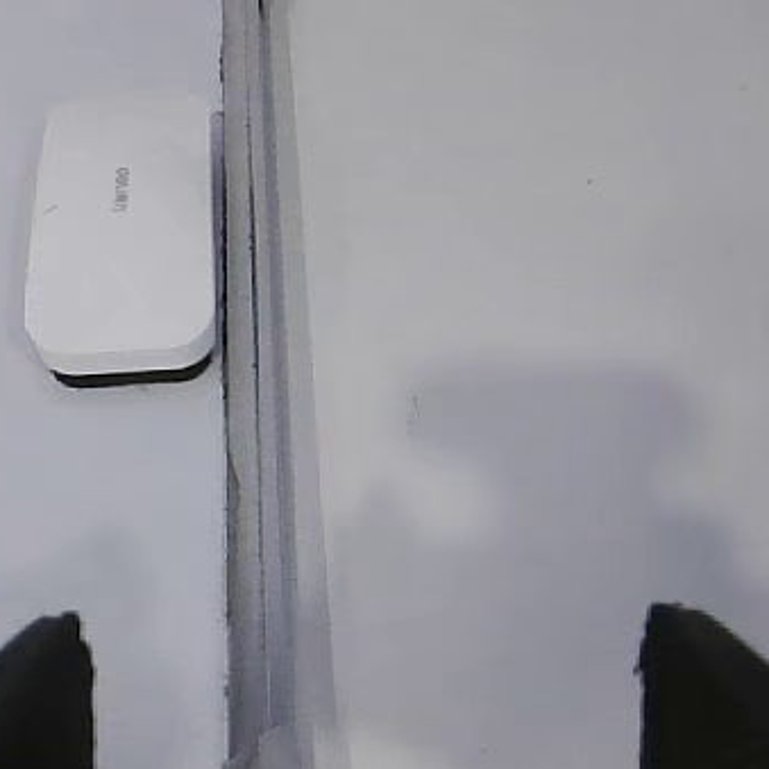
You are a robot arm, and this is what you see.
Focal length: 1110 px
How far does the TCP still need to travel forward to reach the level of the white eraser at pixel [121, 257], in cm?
27 cm.
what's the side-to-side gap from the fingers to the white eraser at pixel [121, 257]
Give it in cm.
Left: 8 cm.
